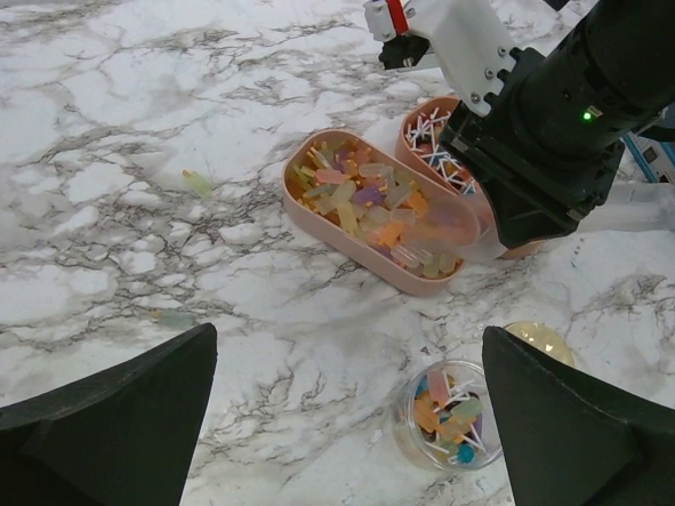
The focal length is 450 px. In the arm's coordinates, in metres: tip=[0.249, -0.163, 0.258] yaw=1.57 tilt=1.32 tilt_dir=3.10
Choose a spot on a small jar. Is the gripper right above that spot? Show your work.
Small jar: pixel (423, 446)
Spot straight below the gripper: (313, 428)
Error right in the image ≈ 0.087 m
Error up in the image ≈ -0.015 m
Image right, in the arm's axes = (cos(yaw), sin(yaw)) = (cos(1.57), sin(1.57)) = (0.001, 1.000)
Image up, in the arm's axes = (-sin(yaw), cos(yaw)) = (-1.000, 0.001)
Move = error right × image right + error up × image up = 0.087 × (0.001, 1.000) + (-0.015) × (-1.000, 0.001) = (0.015, 0.087) m
Goal = tip + move = (0.249, -0.163) + (0.015, 0.087) = (0.264, -0.076) m
Length of the move = √(0.015² + 0.087²) = 0.088 m
Lined up (within 0.02 m)? 0.088 ≥ 0.02, so no
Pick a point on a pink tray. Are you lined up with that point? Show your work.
Pink tray: pixel (305, 219)
Spot straight below the gripper: (313, 428)
Error right in the image ≈ -0.017 m
Error up in the image ≈ 0.182 m
Image right, in the arm's axes = (cos(yaw), sin(yaw)) = (cos(1.57), sin(1.57)) = (0.001, 1.000)
Image up, in the arm's axes = (-sin(yaw), cos(yaw)) = (-1.000, 0.001)
Move = error right × image right + error up × image up = -0.017 × (0.001, 1.000) + 0.182 × (-1.000, 0.001) = (-0.182, -0.017) m
Goal = tip + move = (0.249, -0.163) + (-0.182, -0.017) = (0.067, -0.180) m
Length of the move = √((-0.182)² + (-0.017)²) = 0.183 m
Lined up (within 0.02 m)? 0.183 ≥ 0.02, so no
